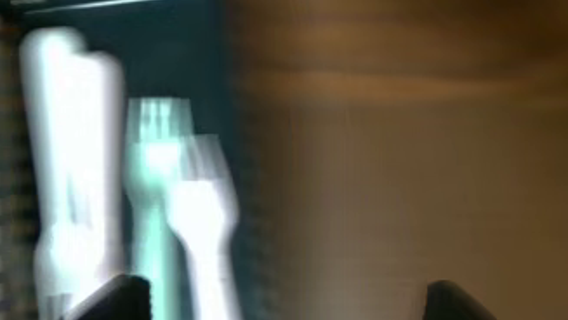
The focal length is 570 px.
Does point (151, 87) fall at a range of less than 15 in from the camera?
yep
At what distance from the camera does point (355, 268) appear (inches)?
11.8
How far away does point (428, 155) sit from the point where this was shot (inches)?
11.7
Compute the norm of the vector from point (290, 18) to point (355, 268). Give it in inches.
5.4
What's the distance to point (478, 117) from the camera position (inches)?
11.6
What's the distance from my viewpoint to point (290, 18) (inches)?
11.7
